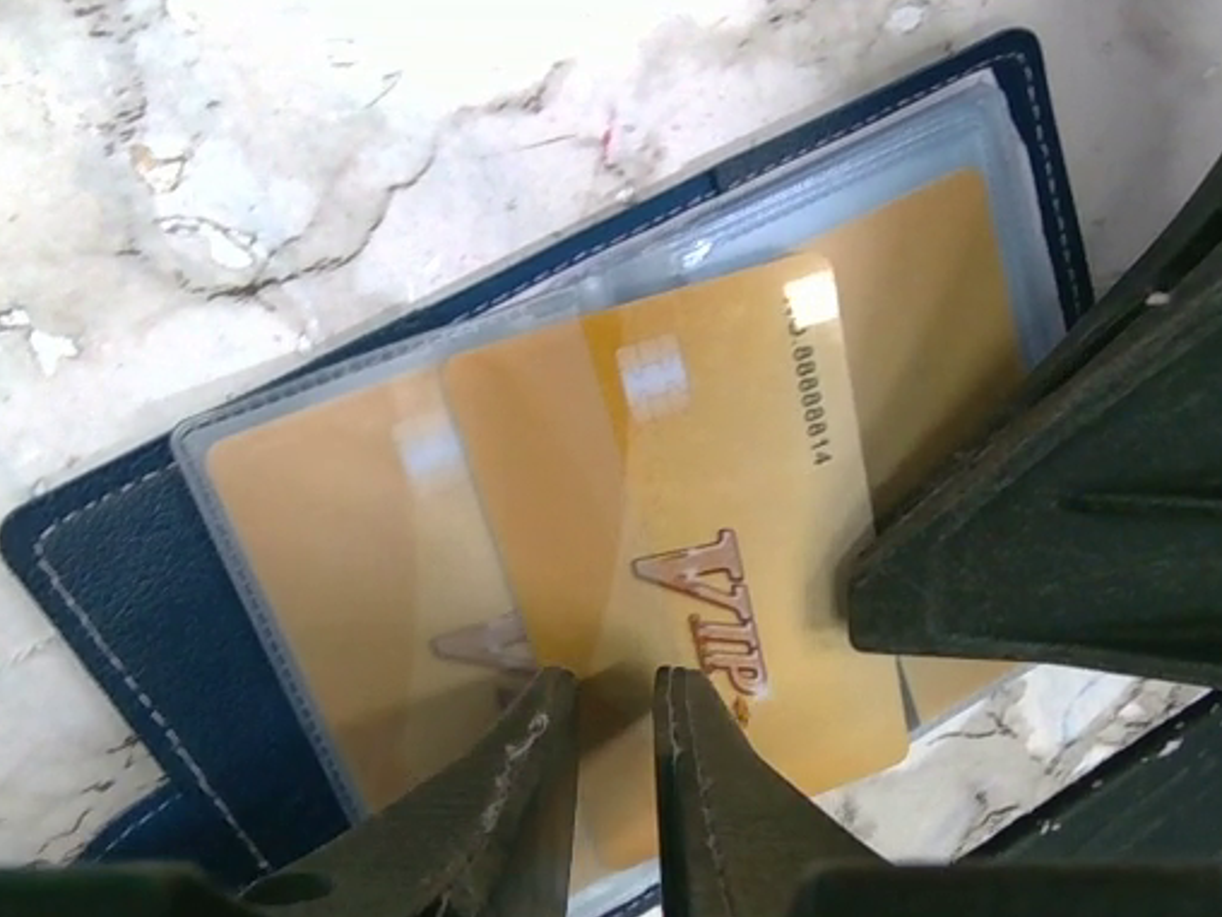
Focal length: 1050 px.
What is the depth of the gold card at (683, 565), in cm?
15.6
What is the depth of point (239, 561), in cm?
13.4
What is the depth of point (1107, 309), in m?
0.145
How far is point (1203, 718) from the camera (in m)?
0.232
